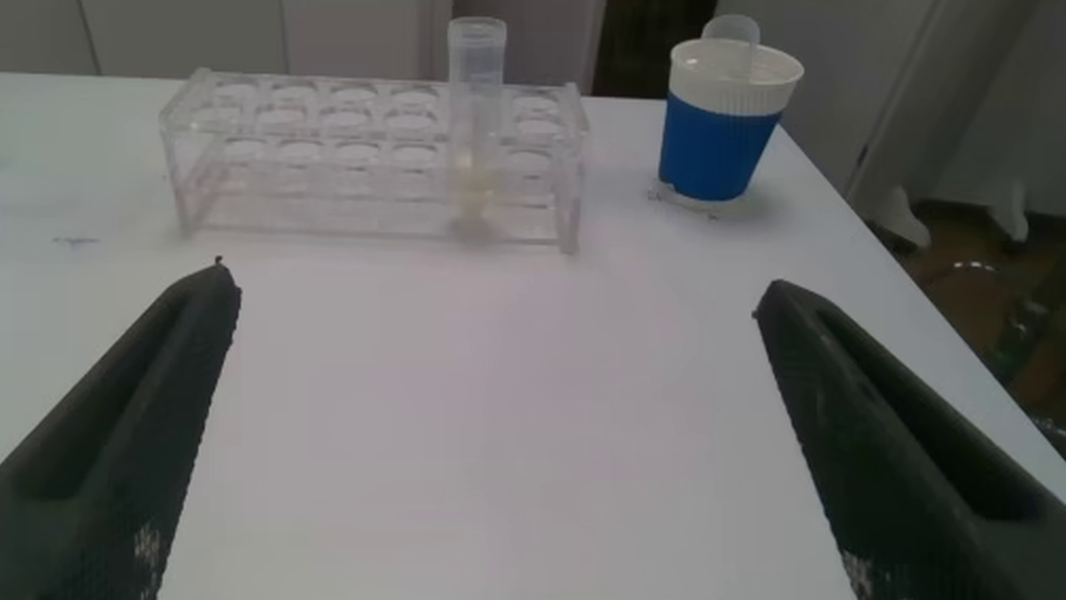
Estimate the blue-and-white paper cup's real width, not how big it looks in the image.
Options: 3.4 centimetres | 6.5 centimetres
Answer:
6.5 centimetres
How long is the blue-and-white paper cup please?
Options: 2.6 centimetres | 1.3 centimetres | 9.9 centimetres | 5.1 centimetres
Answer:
9.9 centimetres
